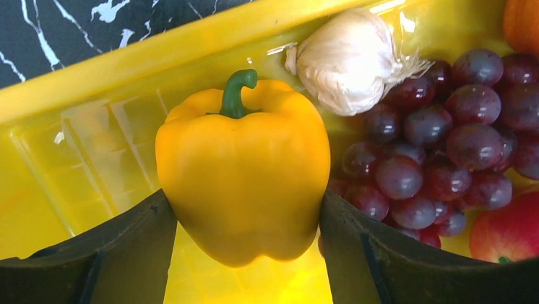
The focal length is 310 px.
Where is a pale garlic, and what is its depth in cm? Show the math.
Location: (347, 64)
Opposite edges: (309, 92), (392, 35)
Size in the image = sqrt((392 - 309)**2 + (92 - 35)**2) = 101 px
Physical size ~ 4.2 cm
Depth = focal length * physical size / size in the image = 310 * 4.2 / 101 = 12.9 cm
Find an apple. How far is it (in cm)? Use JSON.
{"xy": [516, 231], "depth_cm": 16.2}
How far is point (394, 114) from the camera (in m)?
0.15
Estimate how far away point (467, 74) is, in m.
0.14
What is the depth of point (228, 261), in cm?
13.6
